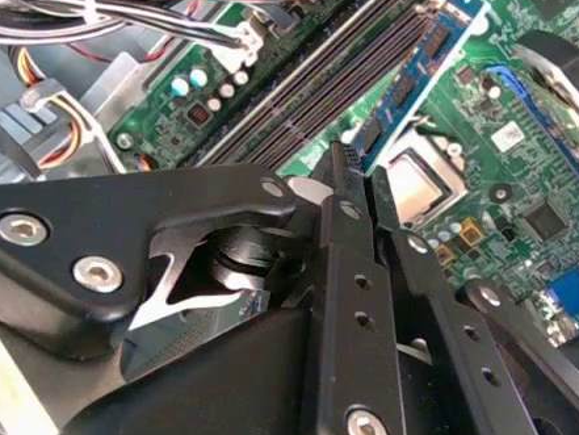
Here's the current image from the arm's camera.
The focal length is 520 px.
Depth of the spot at pixel <538, 1> from the viewer?
216 millimetres.

Tell me the distance from the viewpoint to the spot at pixel <64, 0>.
172 millimetres.

what is distance of the spot at pixel <134, 419> to the camera
64 millimetres.

What distance separates the spot at pixel <238, 213> from the camera?
108 millimetres.

depth of the spot at pixel <267, 419>
71 millimetres.

I'm checking: the spot at pixel <303, 330> further than 50 millimetres from the camera?
Yep.

What's the depth to the spot at pixel <177, 398>?
68 millimetres.

Calculate the distance from the spot at pixel <267, 419> to the spot at pixel <64, 0>.
158 millimetres.

